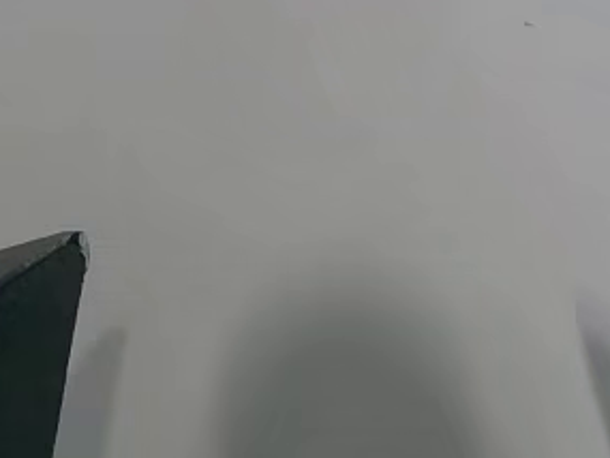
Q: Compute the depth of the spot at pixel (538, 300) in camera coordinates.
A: About 13.3 centimeters
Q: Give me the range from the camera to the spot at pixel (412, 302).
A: About 13.2 centimeters
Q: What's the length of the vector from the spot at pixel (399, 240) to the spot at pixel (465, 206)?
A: About 1.5 centimeters
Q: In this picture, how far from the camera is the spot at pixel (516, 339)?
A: About 12.5 centimeters
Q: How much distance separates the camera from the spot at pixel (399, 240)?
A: About 13.8 centimeters
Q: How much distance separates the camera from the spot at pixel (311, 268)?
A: About 13.5 centimeters
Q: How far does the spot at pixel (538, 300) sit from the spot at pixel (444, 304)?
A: About 1.5 centimeters
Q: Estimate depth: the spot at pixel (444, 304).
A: About 13.2 centimeters
